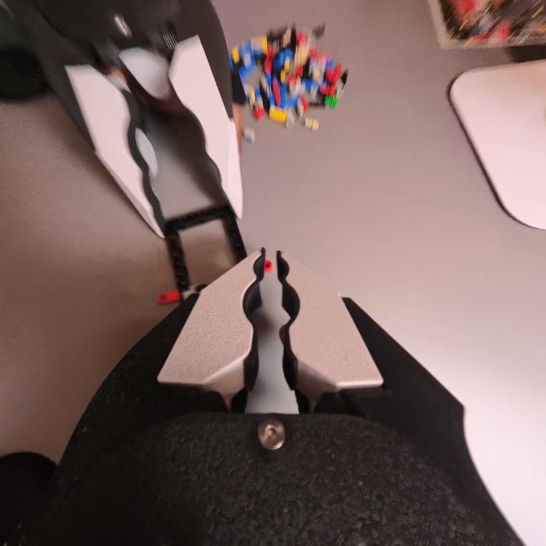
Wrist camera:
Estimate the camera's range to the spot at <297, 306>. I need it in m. 0.091m
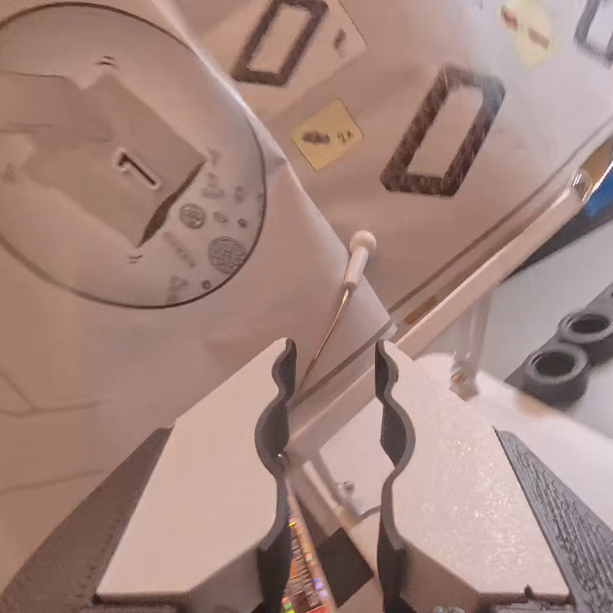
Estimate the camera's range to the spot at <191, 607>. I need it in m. 0.056m
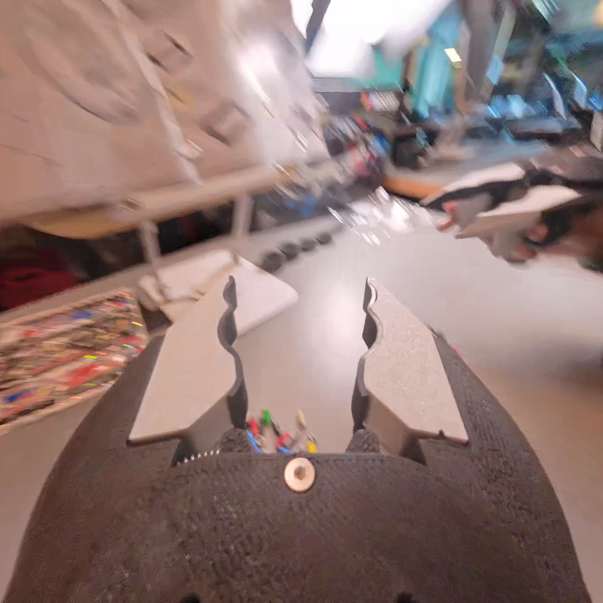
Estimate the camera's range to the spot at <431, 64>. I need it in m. 3.745m
